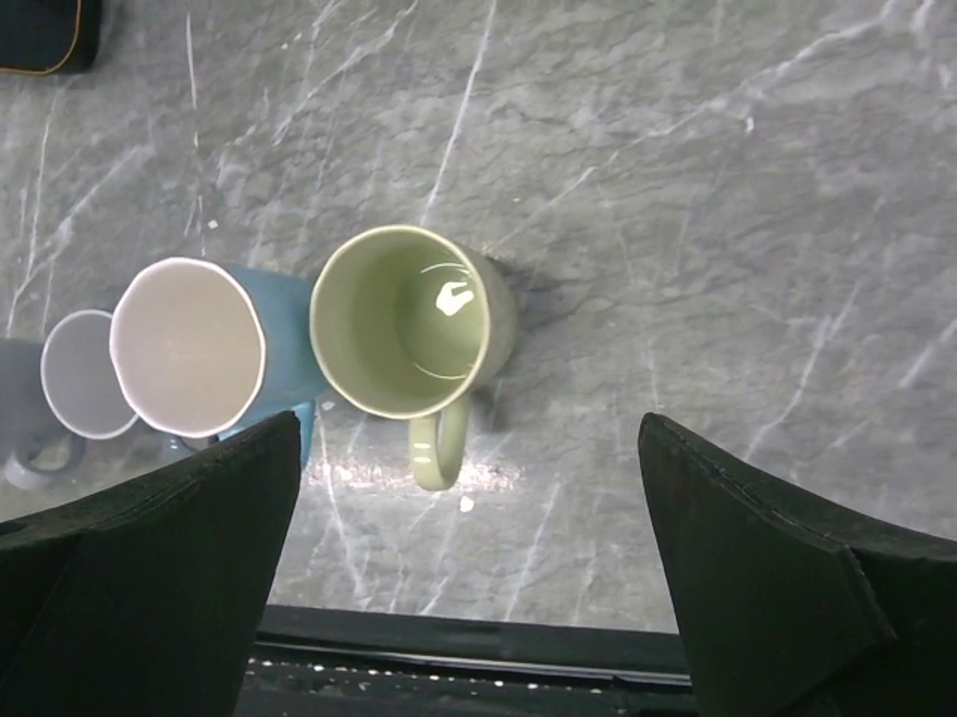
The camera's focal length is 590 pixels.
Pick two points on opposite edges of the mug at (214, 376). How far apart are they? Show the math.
Real span ≈ 7.7 cm
Edges: (202, 436), (237, 268)
Apparent span = √((237 - 202)² + (436 - 268)²) = 172 px
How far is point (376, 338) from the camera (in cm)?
32.5
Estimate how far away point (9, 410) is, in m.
0.321
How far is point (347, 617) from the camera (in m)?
0.381
